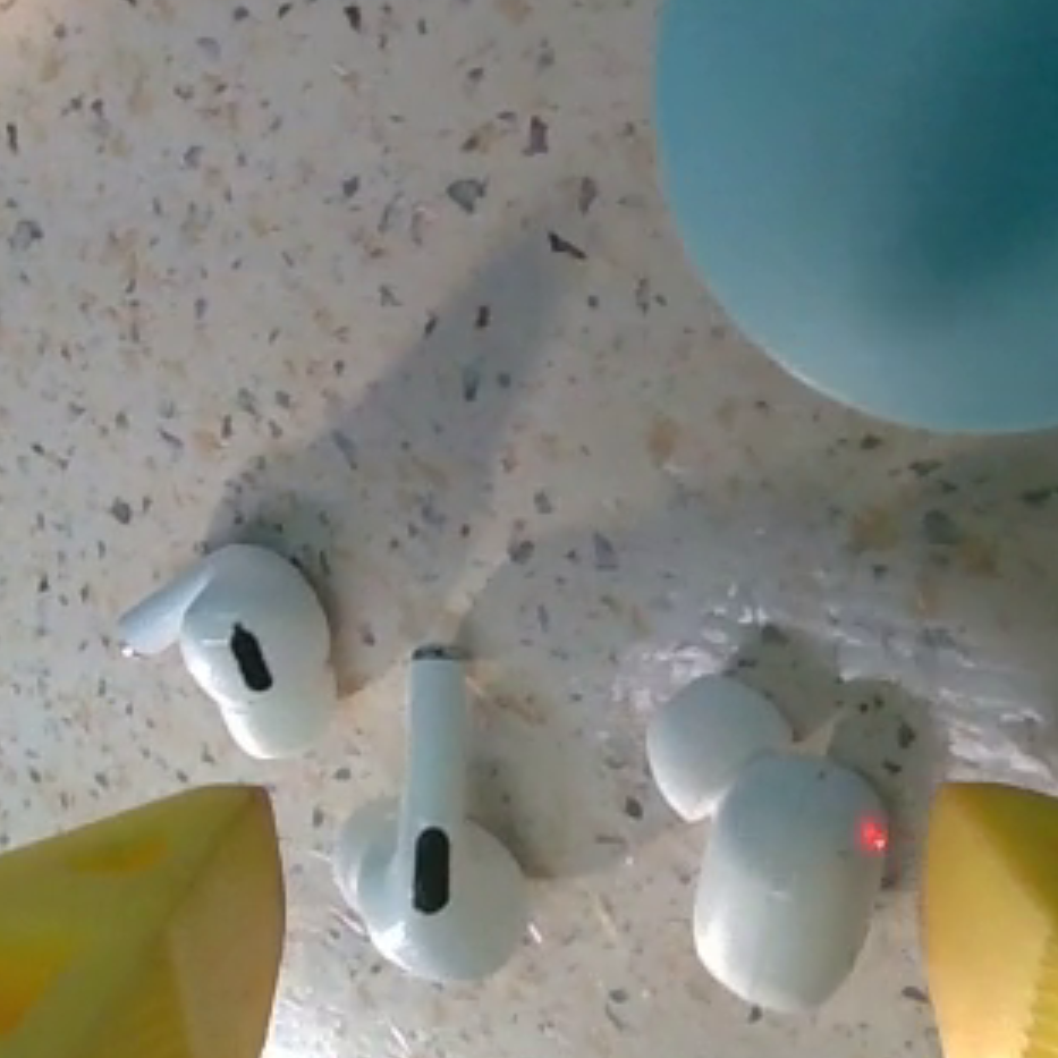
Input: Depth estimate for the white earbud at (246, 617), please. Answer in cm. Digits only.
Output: 14
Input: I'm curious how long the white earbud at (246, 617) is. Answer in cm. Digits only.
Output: 2
